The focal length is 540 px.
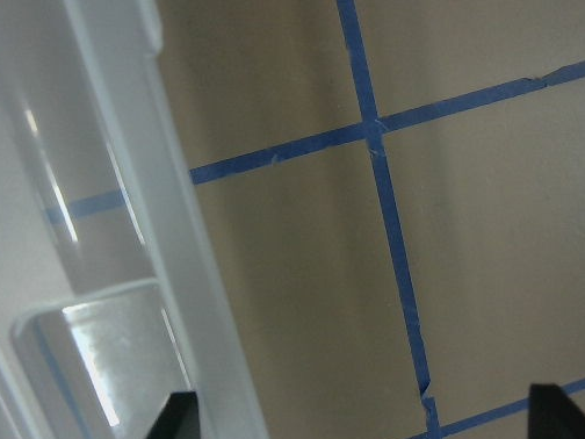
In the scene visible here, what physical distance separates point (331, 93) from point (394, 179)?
6.8 cm

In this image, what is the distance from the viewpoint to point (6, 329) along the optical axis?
33.7 centimetres

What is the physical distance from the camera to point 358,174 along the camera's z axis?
33.4 centimetres

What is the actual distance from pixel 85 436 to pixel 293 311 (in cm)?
16.0

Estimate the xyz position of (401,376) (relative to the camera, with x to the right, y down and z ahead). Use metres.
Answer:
(0.078, 0.112, 0.386)

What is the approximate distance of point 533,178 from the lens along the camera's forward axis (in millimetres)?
350

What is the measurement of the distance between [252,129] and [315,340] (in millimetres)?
149

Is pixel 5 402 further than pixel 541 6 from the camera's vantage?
Yes

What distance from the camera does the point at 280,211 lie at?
13.19 inches

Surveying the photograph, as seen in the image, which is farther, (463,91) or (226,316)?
(226,316)

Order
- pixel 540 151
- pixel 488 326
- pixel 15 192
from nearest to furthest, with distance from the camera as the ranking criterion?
pixel 15 192 < pixel 540 151 < pixel 488 326

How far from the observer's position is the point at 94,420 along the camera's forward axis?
36.4cm

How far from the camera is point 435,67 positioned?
1.046 feet

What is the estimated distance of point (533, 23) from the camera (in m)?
0.318

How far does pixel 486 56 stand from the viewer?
1.051 ft

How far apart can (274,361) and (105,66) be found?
212 mm

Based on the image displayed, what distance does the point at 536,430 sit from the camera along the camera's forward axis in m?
0.139

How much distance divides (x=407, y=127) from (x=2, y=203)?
9.42 inches

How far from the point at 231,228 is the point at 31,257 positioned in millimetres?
116

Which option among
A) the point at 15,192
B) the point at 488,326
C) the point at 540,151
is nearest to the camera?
the point at 15,192

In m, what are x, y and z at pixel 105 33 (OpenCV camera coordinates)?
(-0.100, -0.100, 0.291)

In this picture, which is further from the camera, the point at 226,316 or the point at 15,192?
the point at 226,316

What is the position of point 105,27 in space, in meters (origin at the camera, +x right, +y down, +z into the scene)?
(-0.100, -0.102, 0.290)
